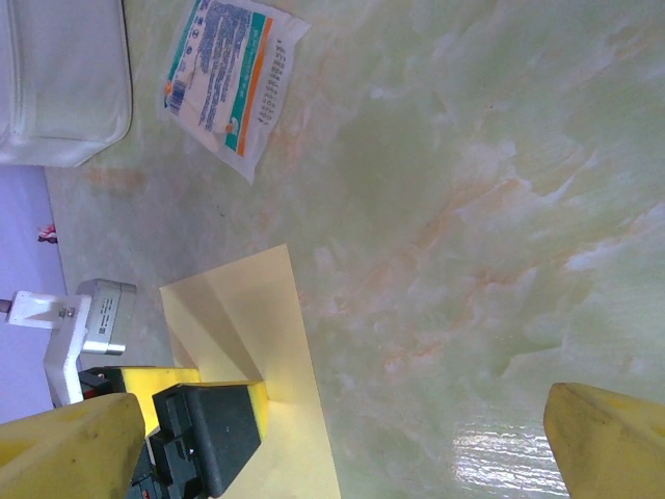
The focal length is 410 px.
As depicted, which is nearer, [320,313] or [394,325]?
[394,325]

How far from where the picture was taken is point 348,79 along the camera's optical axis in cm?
19.5

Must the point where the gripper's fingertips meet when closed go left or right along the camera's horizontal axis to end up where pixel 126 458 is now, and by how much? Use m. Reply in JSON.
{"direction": "left", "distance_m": 0.048}

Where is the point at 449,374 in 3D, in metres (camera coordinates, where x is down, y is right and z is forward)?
(0.053, 0.049, 0.173)

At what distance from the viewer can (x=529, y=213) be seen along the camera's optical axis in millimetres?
144

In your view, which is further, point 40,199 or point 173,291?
point 40,199

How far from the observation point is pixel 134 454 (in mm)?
92

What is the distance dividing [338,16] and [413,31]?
1.84 inches

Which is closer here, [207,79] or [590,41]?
[590,41]

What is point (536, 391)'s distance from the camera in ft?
0.487

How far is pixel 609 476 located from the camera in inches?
2.88

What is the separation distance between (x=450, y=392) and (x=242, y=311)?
0.158 m

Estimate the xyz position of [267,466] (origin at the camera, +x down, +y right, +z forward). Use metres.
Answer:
(0.151, -0.047, 0.281)

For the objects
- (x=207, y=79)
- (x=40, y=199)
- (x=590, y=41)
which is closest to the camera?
(x=590, y=41)

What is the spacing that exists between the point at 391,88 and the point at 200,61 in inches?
6.02

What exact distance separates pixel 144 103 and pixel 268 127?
193 millimetres

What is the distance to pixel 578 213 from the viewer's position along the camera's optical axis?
0.133 m

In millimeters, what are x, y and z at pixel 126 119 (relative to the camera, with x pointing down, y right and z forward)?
(-124, -198, 379)

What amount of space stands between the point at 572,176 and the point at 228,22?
0.220 meters

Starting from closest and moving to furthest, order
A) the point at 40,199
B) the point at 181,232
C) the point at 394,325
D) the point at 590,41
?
the point at 590,41 → the point at 394,325 → the point at 181,232 → the point at 40,199

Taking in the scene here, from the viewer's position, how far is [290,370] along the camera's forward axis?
25.1 centimetres

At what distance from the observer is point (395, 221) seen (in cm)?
18.5

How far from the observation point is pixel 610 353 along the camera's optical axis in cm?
13.1

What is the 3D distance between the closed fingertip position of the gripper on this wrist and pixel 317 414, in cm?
15.7

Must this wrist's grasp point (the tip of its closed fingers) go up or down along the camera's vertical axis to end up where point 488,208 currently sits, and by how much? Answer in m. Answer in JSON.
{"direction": "up", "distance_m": 0.052}

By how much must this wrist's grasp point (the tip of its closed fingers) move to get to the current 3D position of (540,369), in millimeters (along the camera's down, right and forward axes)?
(7, 73, 54)

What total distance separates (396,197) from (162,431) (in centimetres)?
17.4
